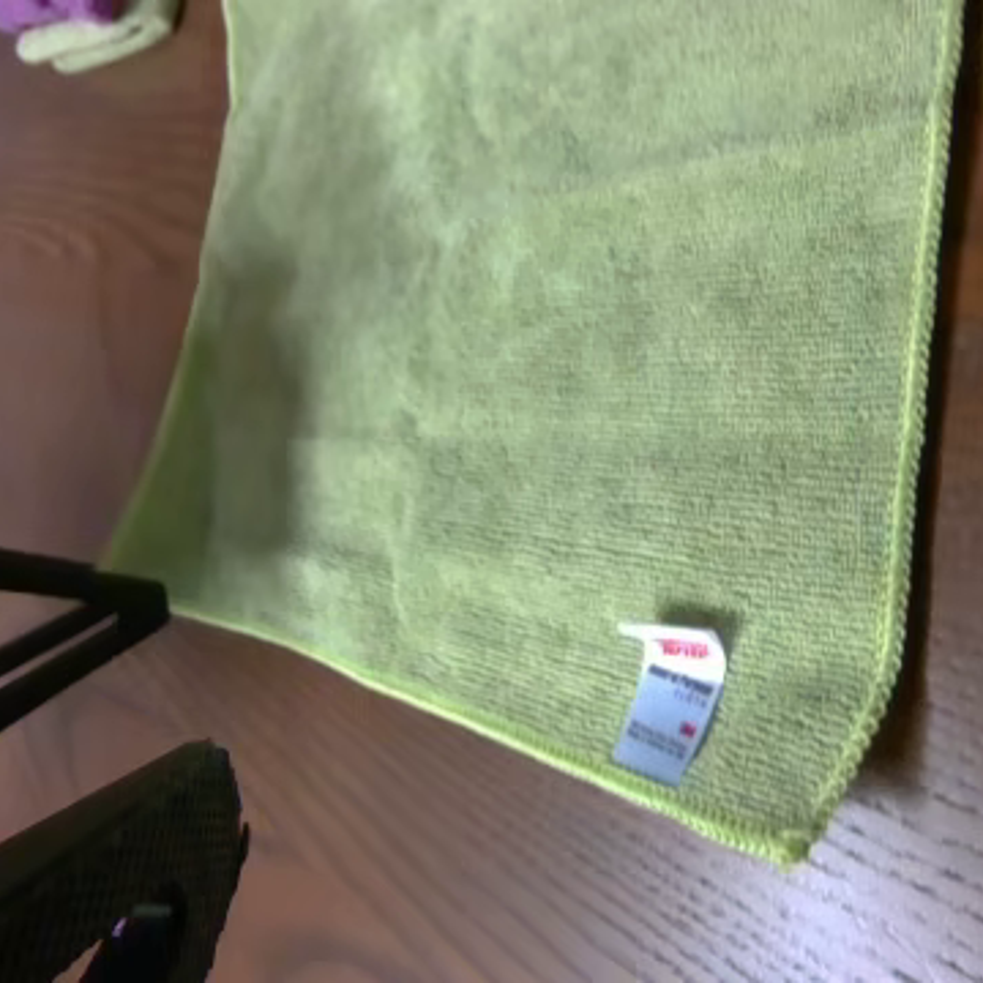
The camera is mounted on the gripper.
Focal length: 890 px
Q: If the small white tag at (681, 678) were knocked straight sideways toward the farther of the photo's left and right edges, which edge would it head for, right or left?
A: left
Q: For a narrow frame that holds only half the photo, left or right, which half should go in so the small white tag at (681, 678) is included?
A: right
